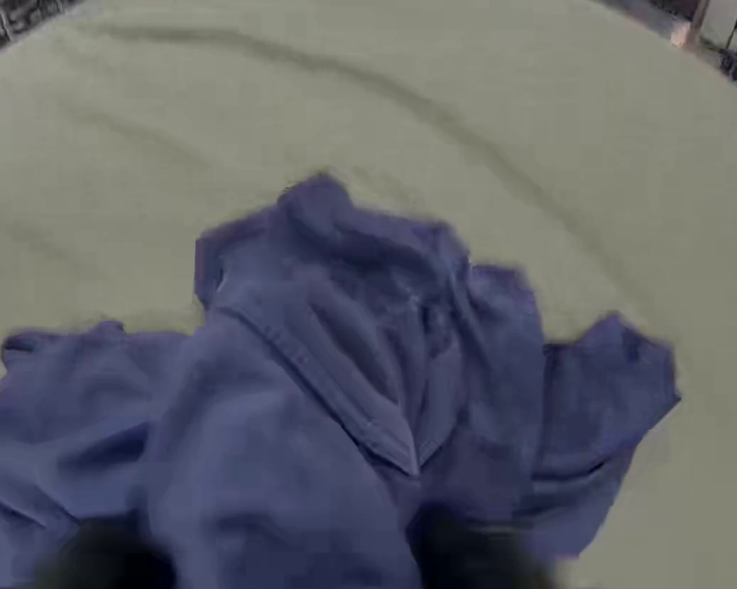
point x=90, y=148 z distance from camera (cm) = 23.3
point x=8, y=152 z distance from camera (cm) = 22.9
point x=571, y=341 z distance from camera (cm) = 19.1
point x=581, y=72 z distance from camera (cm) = 40.9
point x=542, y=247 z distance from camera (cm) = 22.1
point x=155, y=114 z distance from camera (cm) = 25.9
